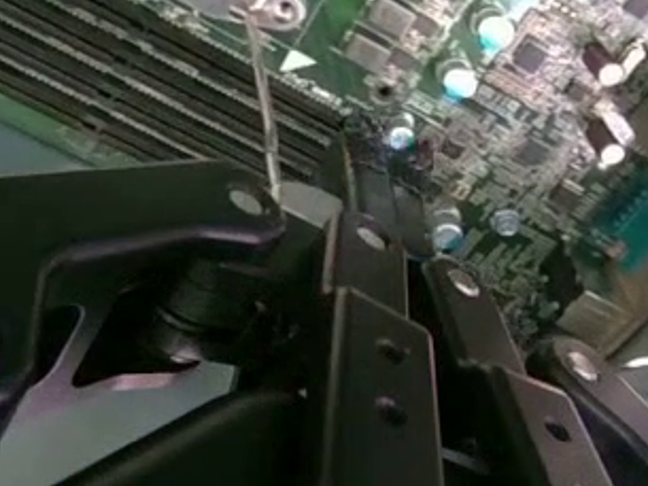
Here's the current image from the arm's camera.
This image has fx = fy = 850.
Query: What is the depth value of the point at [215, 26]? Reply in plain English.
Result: From the lens, the point at [215, 26] is about 20.4 cm away.
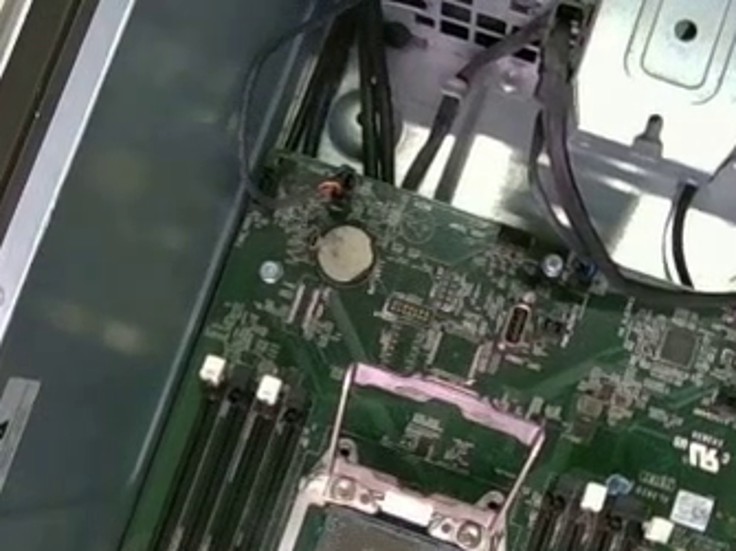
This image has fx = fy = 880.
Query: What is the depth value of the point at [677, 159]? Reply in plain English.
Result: From the lens, the point at [677, 159] is about 23.4 cm away.
